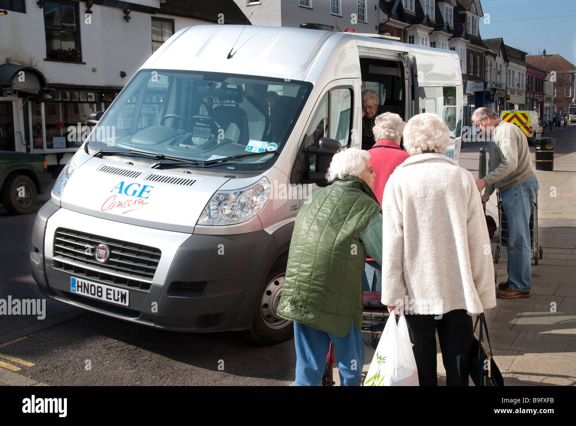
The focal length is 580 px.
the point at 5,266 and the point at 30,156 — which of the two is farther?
the point at 30,156

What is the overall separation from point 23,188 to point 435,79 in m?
8.30

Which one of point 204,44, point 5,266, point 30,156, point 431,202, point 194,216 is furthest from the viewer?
point 30,156

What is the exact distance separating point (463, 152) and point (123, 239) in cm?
2931

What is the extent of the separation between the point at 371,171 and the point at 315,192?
406mm

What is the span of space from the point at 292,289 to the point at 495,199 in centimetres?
1122

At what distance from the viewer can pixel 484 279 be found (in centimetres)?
329

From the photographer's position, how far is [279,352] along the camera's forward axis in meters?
4.84

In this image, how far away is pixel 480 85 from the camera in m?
61.2

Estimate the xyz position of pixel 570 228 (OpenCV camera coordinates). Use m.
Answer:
(4.99, 0.27, 10.23)

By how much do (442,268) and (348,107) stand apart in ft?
9.07

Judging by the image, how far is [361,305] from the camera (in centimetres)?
341

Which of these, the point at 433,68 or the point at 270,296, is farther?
the point at 433,68

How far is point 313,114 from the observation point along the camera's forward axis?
500cm

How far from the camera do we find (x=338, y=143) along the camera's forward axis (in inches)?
185

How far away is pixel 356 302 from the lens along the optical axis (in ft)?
11.0

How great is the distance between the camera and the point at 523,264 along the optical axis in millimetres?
6262

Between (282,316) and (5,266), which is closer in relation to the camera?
(282,316)

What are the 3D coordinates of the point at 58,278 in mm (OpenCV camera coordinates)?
(-1817, 514, 4598)

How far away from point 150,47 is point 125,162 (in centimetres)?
1995

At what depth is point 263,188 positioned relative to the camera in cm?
448

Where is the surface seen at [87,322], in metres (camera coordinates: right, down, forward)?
(-1.83, 1.00, 5.31)

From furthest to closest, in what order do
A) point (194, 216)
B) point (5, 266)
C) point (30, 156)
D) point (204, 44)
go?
point (30, 156) → point (5, 266) → point (204, 44) → point (194, 216)
